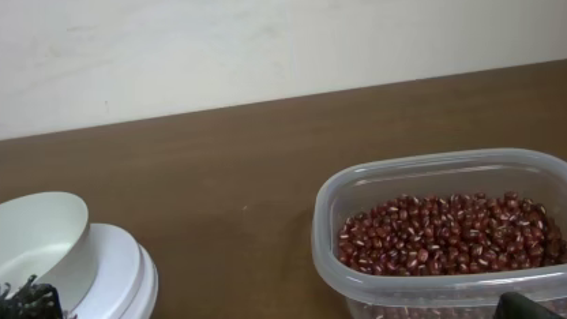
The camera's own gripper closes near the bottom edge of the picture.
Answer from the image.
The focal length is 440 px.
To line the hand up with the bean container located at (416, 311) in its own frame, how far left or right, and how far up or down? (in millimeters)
To center the bean container located at (416, 311) on the tool axis, the gripper moves 70 mm right and 101 mm down.

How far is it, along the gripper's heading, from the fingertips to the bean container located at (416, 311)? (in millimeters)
The bean container located at (416, 311) is 103 mm ahead.

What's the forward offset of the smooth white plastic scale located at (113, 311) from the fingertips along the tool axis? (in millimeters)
About 143 mm, forward only.

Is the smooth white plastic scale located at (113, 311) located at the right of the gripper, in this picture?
no

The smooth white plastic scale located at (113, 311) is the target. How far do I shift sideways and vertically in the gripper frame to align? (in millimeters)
The sideways and vertical offset from the gripper's axis to the smooth white plastic scale located at (113, 311) is 109 mm left and 143 mm down.

